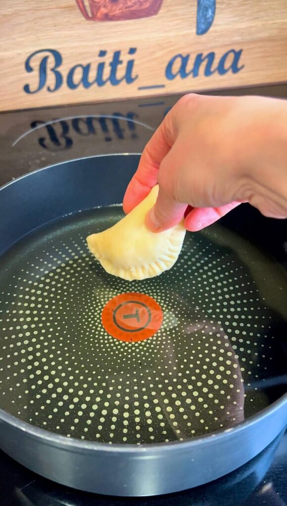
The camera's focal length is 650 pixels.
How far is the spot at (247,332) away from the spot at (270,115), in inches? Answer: Approx. 7.4 in
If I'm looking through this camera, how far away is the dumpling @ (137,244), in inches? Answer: Approx. 19.9 in
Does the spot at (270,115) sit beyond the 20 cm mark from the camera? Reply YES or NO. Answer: YES
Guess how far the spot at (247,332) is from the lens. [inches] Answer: Approx. 19.1 in
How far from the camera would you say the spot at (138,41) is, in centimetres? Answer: Approx. 66.7 cm
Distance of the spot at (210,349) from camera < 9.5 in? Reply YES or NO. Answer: NO
